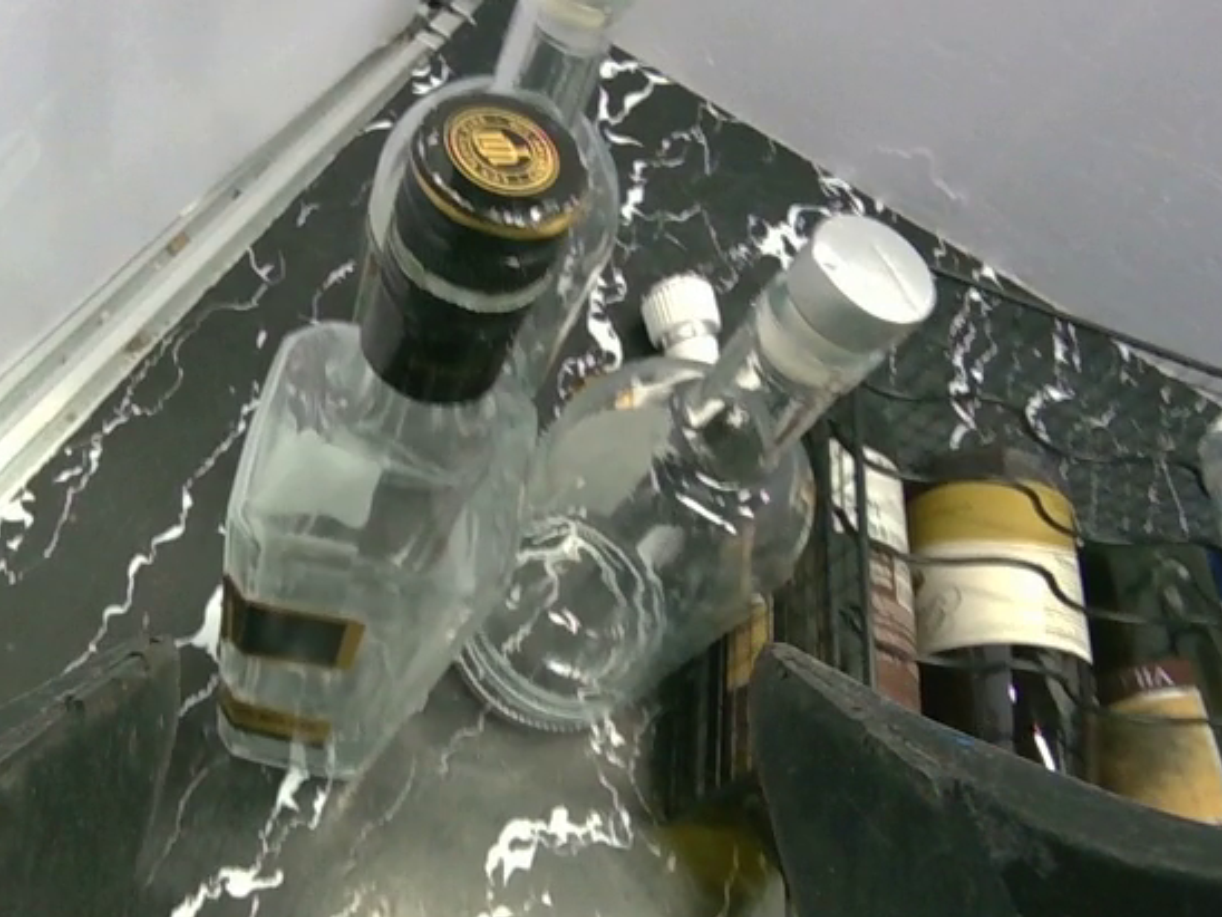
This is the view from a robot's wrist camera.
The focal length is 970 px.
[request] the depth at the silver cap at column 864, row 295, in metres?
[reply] The estimated depth of the silver cap at column 864, row 295 from the camera is 0.221 metres.
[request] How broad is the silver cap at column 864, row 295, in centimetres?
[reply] The width of the silver cap at column 864, row 295 is 3.2 centimetres.
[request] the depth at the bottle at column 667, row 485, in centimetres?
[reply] The estimated depth of the bottle at column 667, row 485 from the camera is 29.1 centimetres.
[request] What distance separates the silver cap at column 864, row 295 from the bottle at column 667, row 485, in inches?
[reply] Measured point to point, the silver cap at column 864, row 295 and the bottle at column 667, row 485 are 3.4 inches apart.
